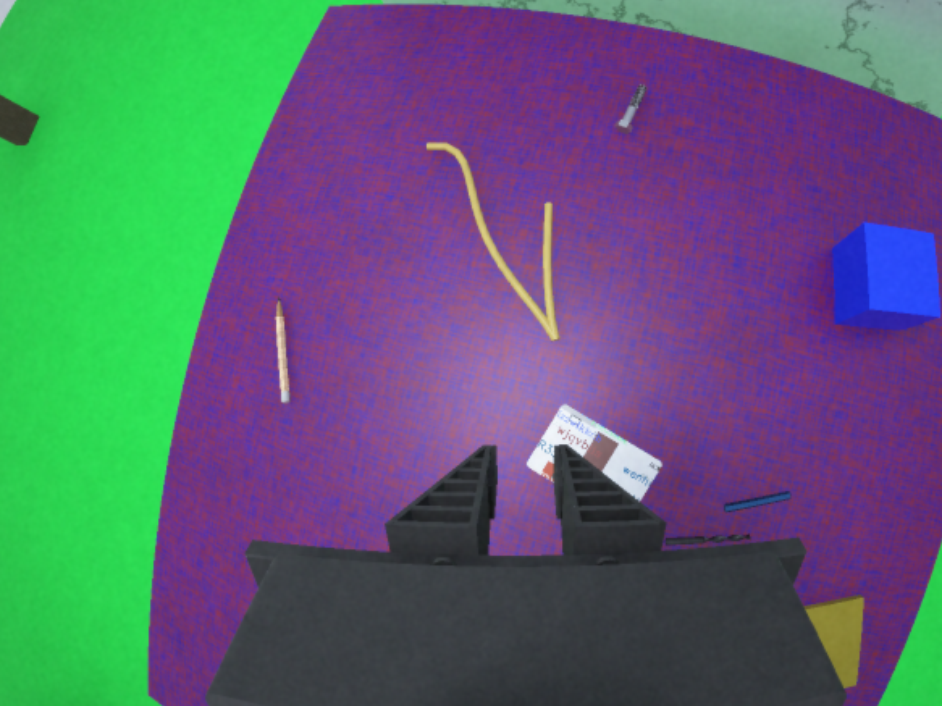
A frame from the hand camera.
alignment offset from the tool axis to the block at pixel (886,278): Right: 9.7 inches / up: 1.1 inches
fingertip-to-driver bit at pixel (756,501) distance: 10.5 inches
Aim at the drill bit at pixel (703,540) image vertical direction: Down
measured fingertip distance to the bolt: 13.5 inches
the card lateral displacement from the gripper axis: Right: 2.1 inches
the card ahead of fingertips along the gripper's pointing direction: 7.5 inches
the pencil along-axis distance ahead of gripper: 10.1 inches
